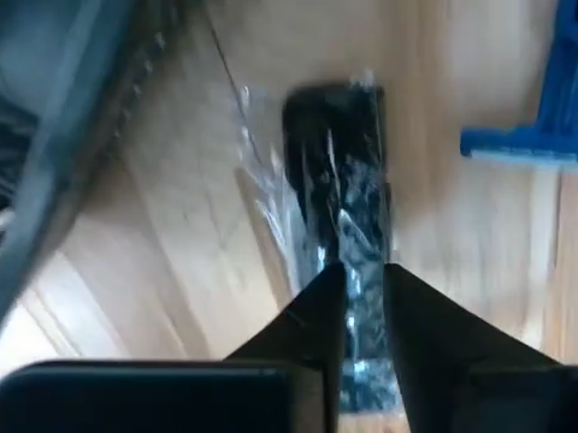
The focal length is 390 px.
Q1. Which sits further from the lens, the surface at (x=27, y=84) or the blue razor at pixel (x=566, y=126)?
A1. the surface at (x=27, y=84)

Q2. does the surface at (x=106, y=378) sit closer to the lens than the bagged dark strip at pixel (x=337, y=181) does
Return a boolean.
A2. true

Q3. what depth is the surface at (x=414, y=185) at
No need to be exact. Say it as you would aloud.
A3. one hundred three millimetres

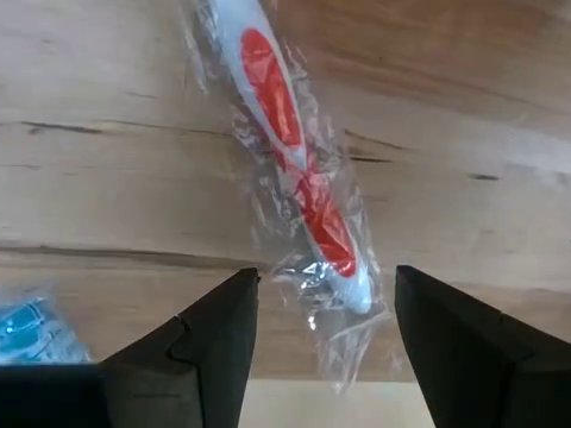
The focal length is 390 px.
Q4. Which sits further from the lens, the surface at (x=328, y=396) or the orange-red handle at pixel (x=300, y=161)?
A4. the surface at (x=328, y=396)

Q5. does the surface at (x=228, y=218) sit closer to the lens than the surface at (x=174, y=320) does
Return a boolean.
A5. false

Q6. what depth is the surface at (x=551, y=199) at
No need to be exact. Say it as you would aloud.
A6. one hundred thirty-four millimetres

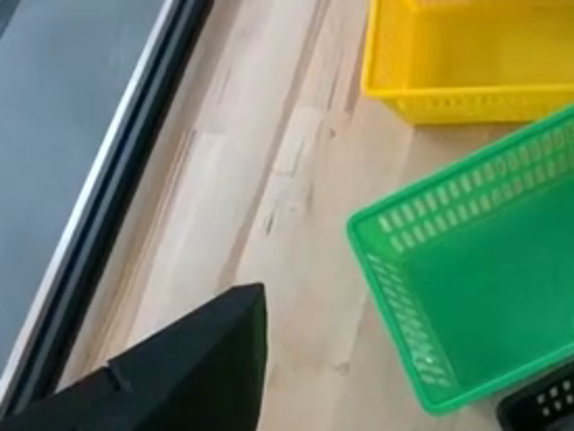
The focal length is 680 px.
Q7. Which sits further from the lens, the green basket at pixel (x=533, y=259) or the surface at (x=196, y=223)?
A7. the surface at (x=196, y=223)

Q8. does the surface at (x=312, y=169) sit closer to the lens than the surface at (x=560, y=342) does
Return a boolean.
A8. false

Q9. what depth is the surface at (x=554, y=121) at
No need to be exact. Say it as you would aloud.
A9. three hundred thirty-seven millimetres

